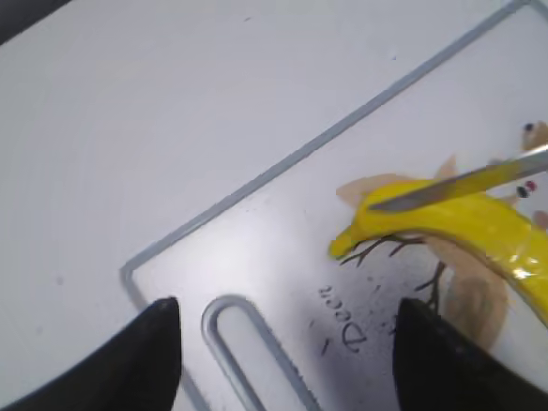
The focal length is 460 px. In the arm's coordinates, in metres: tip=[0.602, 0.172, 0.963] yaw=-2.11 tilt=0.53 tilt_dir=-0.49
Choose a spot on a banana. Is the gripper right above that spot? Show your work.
Banana: at (483, 224)
Going straight down, the gripper lands at: (290, 310)
Gap right in the picture ≈ 0.111 m
Gap up in the picture ≈ 0.051 m
Picture right, in the arm's axes = (cos(yaw), sin(yaw)) = (cos(-2.11), sin(-2.11)) = (-0.513, -0.858)
Picture up, in the arm's axes = (-sin(yaw), cos(yaw)) = (0.858, -0.513)
Move = gap right × picture right + gap up × picture up = 0.111 × (-0.513, -0.858) + 0.051 × (0.858, -0.513) = (-0.013, -0.121) m
New position = tip + move = (0.602, 0.172) + (-0.013, -0.121) = (0.589, 0.051) m
Distance to move = √((-0.013)² + (-0.121)²) = 0.122 m
Lined up (within 0.02 m)? 0.122 ≥ 0.02, so no
